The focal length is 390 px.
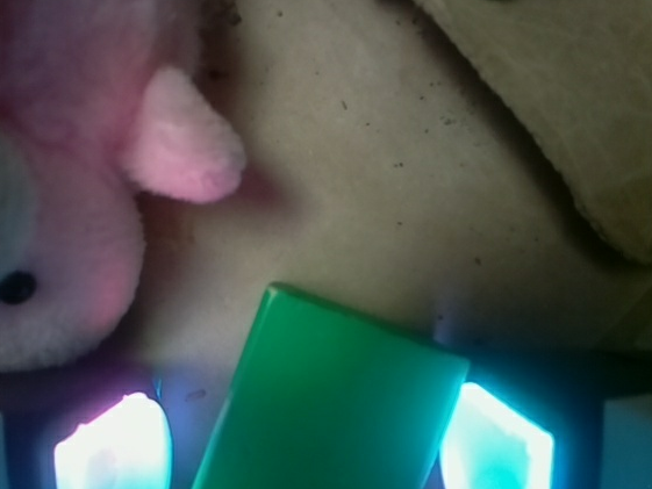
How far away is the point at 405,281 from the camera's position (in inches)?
3.05

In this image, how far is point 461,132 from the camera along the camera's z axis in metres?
0.079

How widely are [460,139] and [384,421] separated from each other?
56 mm

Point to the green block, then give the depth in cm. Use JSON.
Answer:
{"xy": [326, 425], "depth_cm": 6.5}

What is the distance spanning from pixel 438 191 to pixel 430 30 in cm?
3.3

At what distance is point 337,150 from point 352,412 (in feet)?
0.161

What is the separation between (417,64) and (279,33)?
2.9 cm

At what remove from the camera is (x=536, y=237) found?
0.262ft

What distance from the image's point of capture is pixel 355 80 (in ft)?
0.256

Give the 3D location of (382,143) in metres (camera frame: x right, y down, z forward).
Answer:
(0.011, -0.020, 0.078)

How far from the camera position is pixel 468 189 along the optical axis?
0.079m

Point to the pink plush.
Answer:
[35,203]

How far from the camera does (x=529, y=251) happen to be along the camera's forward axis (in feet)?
0.261

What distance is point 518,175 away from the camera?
0.262 ft

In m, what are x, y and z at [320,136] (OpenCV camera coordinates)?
(-0.001, -0.022, 0.077)

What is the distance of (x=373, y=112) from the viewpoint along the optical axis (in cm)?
7.8
